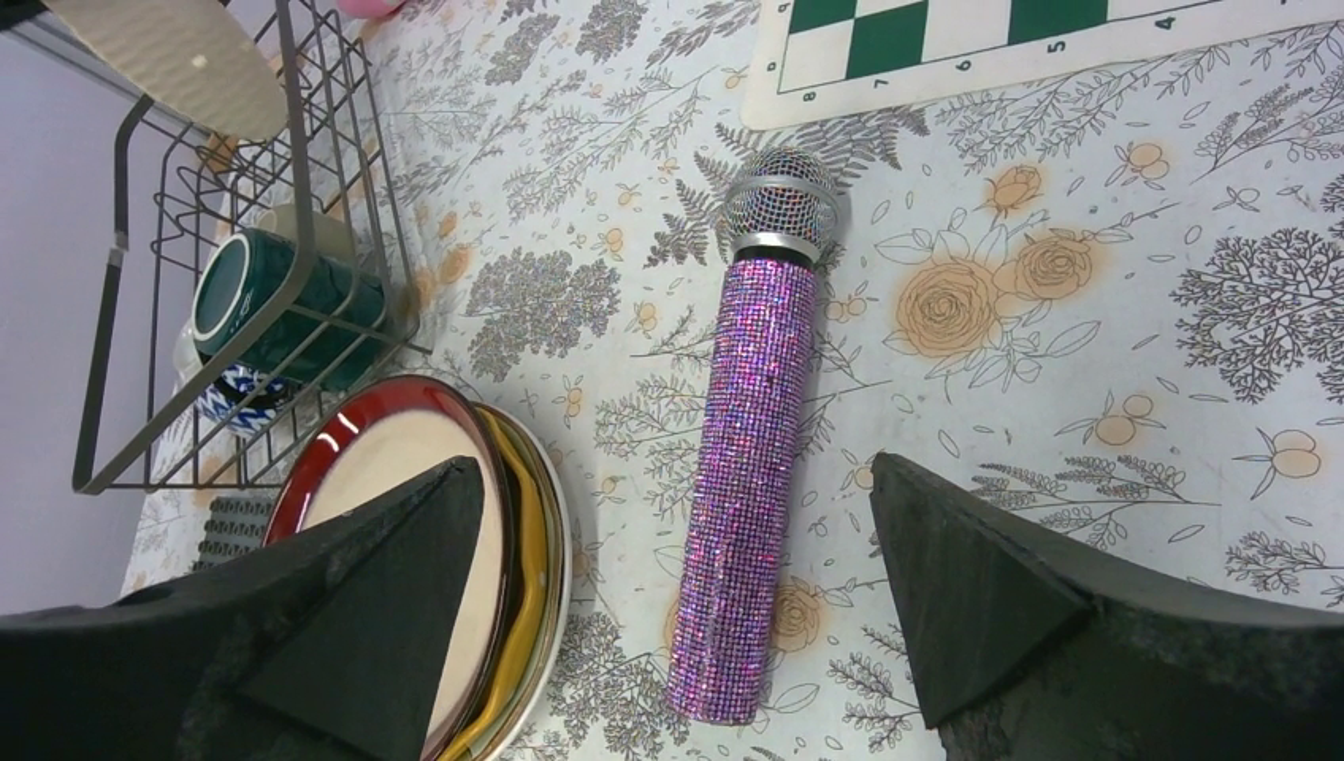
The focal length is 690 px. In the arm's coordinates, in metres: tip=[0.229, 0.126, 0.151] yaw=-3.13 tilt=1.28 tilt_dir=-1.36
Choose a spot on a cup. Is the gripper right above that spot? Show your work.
Cup: pixel (249, 265)
Where the gripper would land: (883, 543)
Gap right in the image ≈ -0.317 m
Gap up in the image ≈ 0.166 m
Image right, in the arm's axes = (cos(yaw), sin(yaw)) = (cos(-3.13), sin(-3.13)) = (-1.000, -0.012)
Image up, in the arm's axes = (-sin(yaw), cos(yaw)) = (0.012, -1.000)
Move = gap right × image right + gap up × image up = -0.317 × (-1.000, -0.012) + 0.166 × (0.012, -1.000) = (0.319, -0.162) m
Target = tip + move = (0.229, 0.126) + (0.319, -0.162) = (0.548, -0.036) m
Length of the move = √(0.319² + (-0.162)²) = 0.358 m
Lined up (within 0.02 m)? 0.358 ≥ 0.02, so no
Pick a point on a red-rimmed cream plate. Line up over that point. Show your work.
Red-rimmed cream plate: pixel (403, 427)
Where the gripper would land: (883, 543)
Gap right in the image ≈ -0.234 m
Gap up in the image ≈ 0.070 m
Image right, in the arm's axes = (cos(yaw), sin(yaw)) = (cos(-3.13), sin(-3.13)) = (-1.000, -0.012)
Image up, in the arm's axes = (-sin(yaw), cos(yaw)) = (0.012, -1.000)
Move = gap right × image right + gap up × image up = -0.234 × (-1.000, -0.012) + 0.070 × (0.012, -1.000) = (0.235, -0.067) m
Target = tip + move = (0.229, 0.126) + (0.235, -0.067) = (0.464, 0.059) m
Length of the move = √(0.235² + (-0.067)²) = 0.244 m
Already lined up (within 0.02 m)? 0.244 ≥ 0.02, so no
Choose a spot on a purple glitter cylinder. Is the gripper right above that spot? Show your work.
Purple glitter cylinder: pixel (763, 340)
Where the gripper would land: (883, 543)
Gap right in the image ≈ -0.029 m
Gap up in the image ≈ 0.078 m
Image right, in the arm's axes = (cos(yaw), sin(yaw)) = (cos(-3.13), sin(-3.13)) = (-1.000, -0.012)
Image up, in the arm's axes = (-sin(yaw), cos(yaw)) = (0.012, -1.000)
Move = gap right × image right + gap up × image up = -0.029 × (-1.000, -0.012) + 0.078 × (0.012, -1.000) = (0.030, -0.078) m
Target = tip + move = (0.229, 0.126) + (0.030, -0.078) = (0.259, 0.048) m
Length of the move = √(0.030² + (-0.078)²) = 0.084 m
Lined up (within 0.02 m)? 0.084 ≥ 0.02, so no
